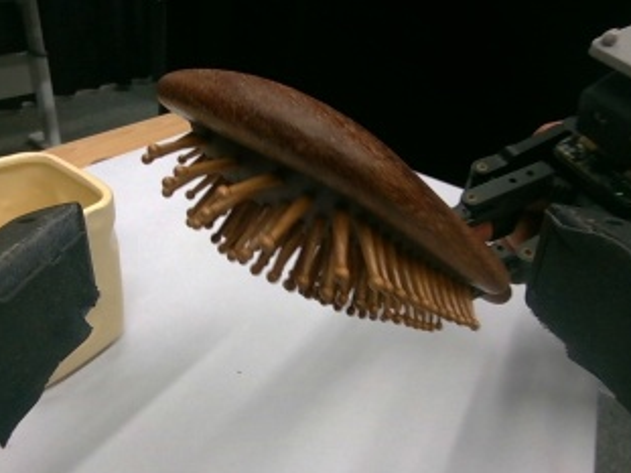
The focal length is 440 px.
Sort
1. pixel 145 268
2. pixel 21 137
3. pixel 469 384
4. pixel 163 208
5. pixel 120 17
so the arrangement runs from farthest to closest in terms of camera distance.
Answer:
pixel 120 17, pixel 21 137, pixel 163 208, pixel 145 268, pixel 469 384

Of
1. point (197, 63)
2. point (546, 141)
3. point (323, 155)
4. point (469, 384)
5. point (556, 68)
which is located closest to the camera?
point (323, 155)

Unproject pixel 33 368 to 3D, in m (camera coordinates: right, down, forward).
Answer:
(-0.046, 0.022, 0.068)

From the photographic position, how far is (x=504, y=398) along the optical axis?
31.3 centimetres

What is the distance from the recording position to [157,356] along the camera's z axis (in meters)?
0.283

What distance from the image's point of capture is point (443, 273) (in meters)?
0.127

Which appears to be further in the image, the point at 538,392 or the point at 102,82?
the point at 102,82

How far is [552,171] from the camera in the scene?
0.742 ft

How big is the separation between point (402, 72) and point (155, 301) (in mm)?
991

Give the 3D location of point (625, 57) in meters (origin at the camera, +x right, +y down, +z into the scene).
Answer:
(0.129, -0.075, 0.194)

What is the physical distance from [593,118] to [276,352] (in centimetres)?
22.6

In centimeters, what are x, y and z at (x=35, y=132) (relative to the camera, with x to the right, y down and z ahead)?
(-122.2, -45.3, 181.8)

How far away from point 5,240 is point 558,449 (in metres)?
0.328

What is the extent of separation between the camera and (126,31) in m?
2.225

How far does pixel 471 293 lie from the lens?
13.9 centimetres

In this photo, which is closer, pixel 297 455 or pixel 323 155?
pixel 323 155

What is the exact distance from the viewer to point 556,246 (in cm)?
8.1

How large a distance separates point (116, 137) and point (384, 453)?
19.95 inches

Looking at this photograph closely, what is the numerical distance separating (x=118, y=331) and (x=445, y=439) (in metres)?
0.218

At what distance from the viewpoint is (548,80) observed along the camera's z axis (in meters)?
0.931

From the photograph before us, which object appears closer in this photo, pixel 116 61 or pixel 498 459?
pixel 498 459

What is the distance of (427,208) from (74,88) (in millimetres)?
2525

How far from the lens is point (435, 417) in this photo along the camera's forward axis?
0.289 metres
